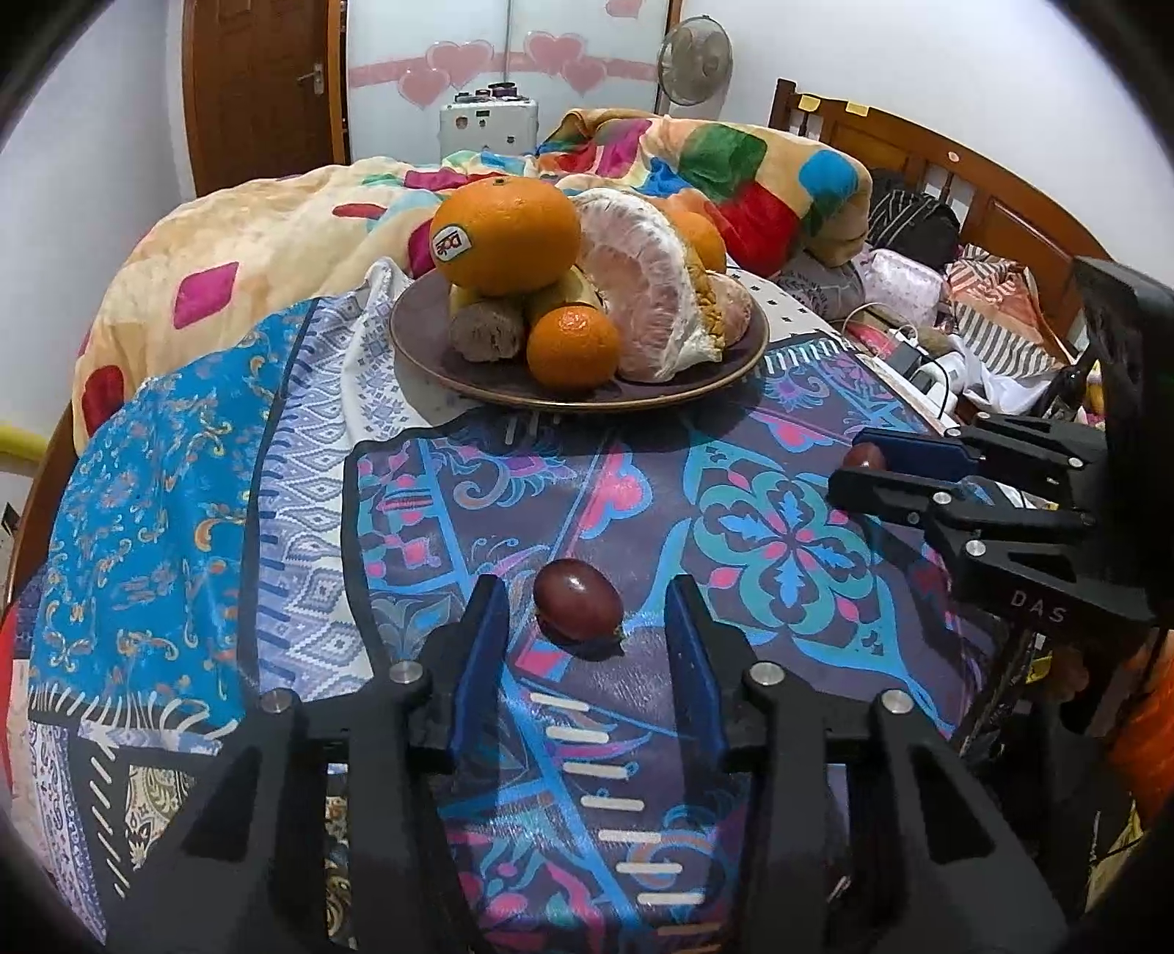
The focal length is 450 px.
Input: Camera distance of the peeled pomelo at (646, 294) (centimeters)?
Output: 17.7 centimeters
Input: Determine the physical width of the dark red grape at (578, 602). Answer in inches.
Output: 0.9 inches
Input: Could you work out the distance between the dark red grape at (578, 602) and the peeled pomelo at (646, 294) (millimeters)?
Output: 128 millimeters
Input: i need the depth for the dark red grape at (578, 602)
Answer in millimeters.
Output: 114 millimeters
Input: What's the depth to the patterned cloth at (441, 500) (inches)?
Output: 5.9 inches
